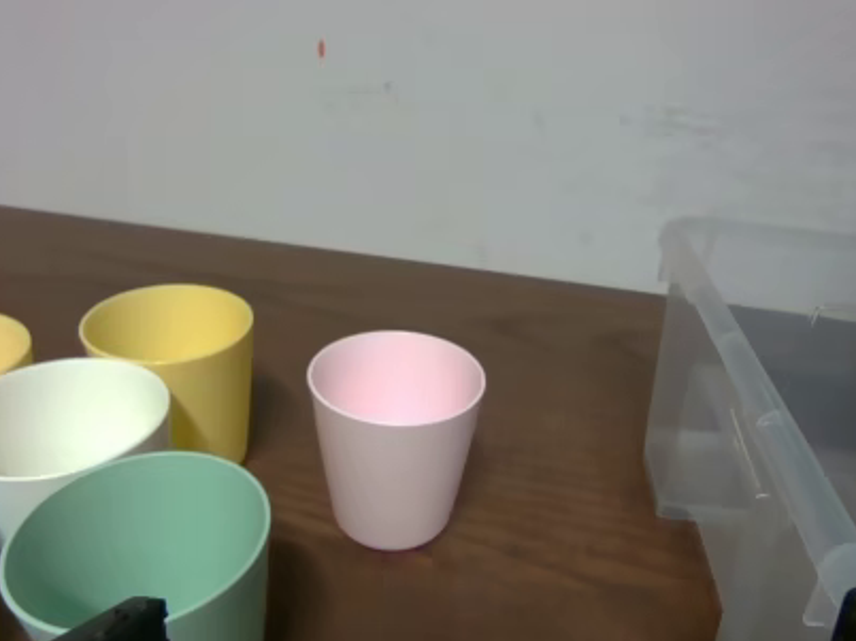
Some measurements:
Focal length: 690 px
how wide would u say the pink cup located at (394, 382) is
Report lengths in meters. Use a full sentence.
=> The pink cup located at (394, 382) measures 0.063 m across.
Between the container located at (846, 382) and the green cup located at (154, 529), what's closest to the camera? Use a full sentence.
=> Of the two, the container located at (846, 382) and the green cup located at (154, 529), the one nearest the camera is the green cup.
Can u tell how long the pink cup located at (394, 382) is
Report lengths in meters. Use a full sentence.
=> Measured along its longest side, the pink cup located at (394, 382) is about 0.102 m.
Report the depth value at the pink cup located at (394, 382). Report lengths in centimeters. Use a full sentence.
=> From where the picture was taken, the pink cup located at (394, 382) is about 34.2 cm away.
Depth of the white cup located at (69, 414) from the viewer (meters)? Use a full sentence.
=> From the lens, the white cup located at (69, 414) is about 0.291 m away.
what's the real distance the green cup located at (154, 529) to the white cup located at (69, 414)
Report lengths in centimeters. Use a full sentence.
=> The straight-line distance between the green cup located at (154, 529) and the white cup located at (69, 414) is 7.8 cm.
